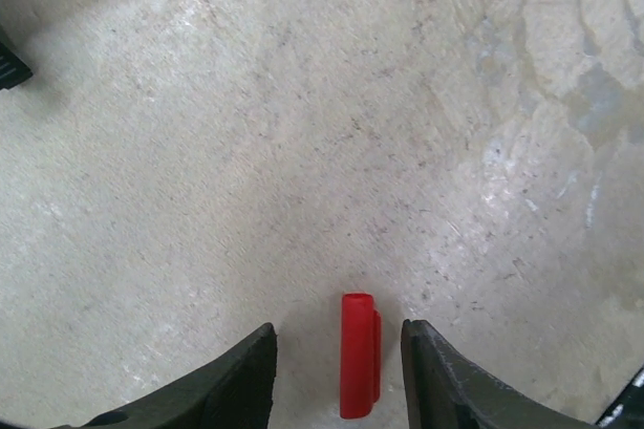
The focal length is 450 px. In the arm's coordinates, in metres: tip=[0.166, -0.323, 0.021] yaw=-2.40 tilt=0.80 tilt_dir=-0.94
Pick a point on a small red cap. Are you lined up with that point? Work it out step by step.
Small red cap: at (362, 322)
Going straight down, the gripper lands at: (345, 324)
Offset right in the image ≈ 0.005 m
Offset up in the image ≈ 0.001 m
Image right, in the arm's axes = (cos(yaw), sin(yaw)) = (cos(-2.40), sin(-2.40)) = (-0.737, -0.675)
Image up, in the arm's axes = (-sin(yaw), cos(yaw)) = (0.675, -0.737)
Move = offset right × image right + offset up × image up = 0.005 × (-0.737, -0.675) + 0.001 × (0.675, -0.737) = (-0.003, -0.004) m
New position = tip + move = (0.166, -0.323) + (-0.003, -0.004) = (0.163, -0.327) m
Distance to move = √((-0.003)² + (-0.004)²) = 0.005 m
Lined up (within 0.02 m)? 0.005 < 0.02, so yes
